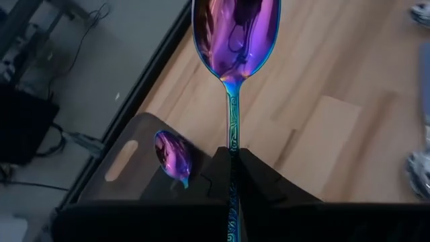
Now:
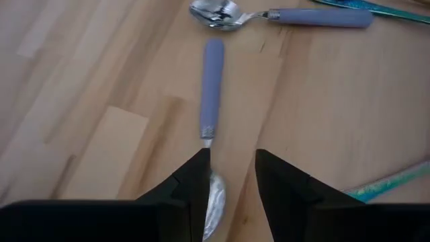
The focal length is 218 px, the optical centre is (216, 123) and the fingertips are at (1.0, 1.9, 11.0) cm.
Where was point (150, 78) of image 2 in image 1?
[361, 75]
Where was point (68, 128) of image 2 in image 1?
[289, 110]
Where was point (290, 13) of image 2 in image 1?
out of view
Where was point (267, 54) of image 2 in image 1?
out of view
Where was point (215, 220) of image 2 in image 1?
out of view
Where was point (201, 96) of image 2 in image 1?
[418, 91]
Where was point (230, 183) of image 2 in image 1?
out of view
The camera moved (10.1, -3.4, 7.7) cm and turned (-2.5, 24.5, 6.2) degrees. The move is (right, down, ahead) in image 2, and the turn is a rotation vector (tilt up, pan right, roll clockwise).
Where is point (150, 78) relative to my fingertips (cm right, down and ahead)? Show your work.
Match in image 1: (361, 75)
Lens distortion: small
Without the rotation = (361, 75) rotated by (2.5, -24.5, -6.2) degrees = (247, 64)
Disparity in x = 247 − 150 = 97 px
Pixels from centre = 247 − 216 = 31 px
Depth = (focal length × move right − pixels from centre × move ahead) / disparity = (218 × 10.1 − 31 × 7.7) / 97 = (2201.8 − 238.7) / 97 = 1963.1 / 97 = 20.2 cm
Right of the camera = (x − centre x) × depth / focal length = (150 − 216) × 20.2 / 218 = -6.1 cm
Down from the camera = (y − centre y) × depth / focal length = (78 − 123) × 20.2 / 218 = -4.2 cm
Offset = (right, down, depth) − fingertips = (-6.1, -4.2, 20.2) − (1.0, 1.9, 11.0) = (-7.1, -6.1, 9.2) cm
Is that point where the fingertips would close? no
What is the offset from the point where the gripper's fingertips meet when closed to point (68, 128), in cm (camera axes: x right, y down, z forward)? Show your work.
Match in image 1: (289, 110)
Lens distortion: small
Without the rotation = (289, 110) rotated by (2.5, -24.5, -6.2) degrees = (191, 99)
Disparity in x = 191 − 68 = 123 px
Pixels from centre = 191 − 216 = -25 px
Depth = (focal length × move right − pixels from centre × move ahead) / disparity = (218 × 10.1 − (-25) × 7.7) / 123 = (2201.8 − (-192.5)) / 123 = 2394.3 / 123 = 19.5 cm
Right of the camera = (x − centre x) × depth / focal length = (68 − 216) × 19.5 / 218 = -13.2 cm
Down from the camera = (y − centre y) × depth / focal length = (128 − 123) × 19.5 / 218 = 0.4 cm
Offset = (right, down, depth) − fingertips = (-13.2, 0.4, 19.5) − (1.0, 1.9, 11.0) = (-14.2, -1.5, 8.5) cm
Is that point where the fingertips would close? no
